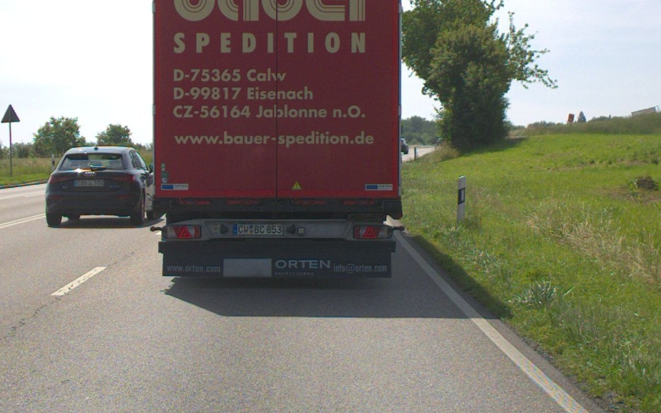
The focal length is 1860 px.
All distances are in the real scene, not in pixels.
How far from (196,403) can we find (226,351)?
2.59 metres

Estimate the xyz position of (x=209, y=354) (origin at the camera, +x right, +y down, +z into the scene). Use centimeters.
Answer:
(-86, 105, 1329)

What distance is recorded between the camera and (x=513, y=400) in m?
11.1

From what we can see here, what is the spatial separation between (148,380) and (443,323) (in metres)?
4.45

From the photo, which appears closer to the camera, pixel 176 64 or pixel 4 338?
pixel 4 338

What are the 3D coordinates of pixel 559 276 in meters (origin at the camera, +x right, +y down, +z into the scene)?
(2.38, 0.72, 19.51)

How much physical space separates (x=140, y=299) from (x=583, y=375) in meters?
6.42

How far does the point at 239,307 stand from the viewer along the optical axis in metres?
17.0

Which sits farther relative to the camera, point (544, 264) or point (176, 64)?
point (544, 264)

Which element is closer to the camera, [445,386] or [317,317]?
[445,386]

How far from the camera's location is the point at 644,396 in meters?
11.2

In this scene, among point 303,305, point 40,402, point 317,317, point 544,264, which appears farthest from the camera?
point 544,264

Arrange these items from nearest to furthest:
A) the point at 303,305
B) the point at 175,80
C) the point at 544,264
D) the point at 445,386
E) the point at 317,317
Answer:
the point at 445,386 → the point at 317,317 → the point at 303,305 → the point at 175,80 → the point at 544,264

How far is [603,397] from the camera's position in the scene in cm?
1126

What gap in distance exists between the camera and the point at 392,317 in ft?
53.1

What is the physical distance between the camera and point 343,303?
17.7m

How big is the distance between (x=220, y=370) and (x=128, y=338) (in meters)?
1.97

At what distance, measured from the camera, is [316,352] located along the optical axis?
13490 millimetres

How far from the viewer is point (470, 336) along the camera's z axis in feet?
48.5

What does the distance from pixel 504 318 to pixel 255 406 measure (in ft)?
19.6

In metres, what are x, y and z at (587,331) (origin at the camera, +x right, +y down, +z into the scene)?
(1.90, 0.92, 13.83)

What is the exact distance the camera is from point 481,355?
1340 cm

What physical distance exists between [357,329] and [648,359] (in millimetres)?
3669
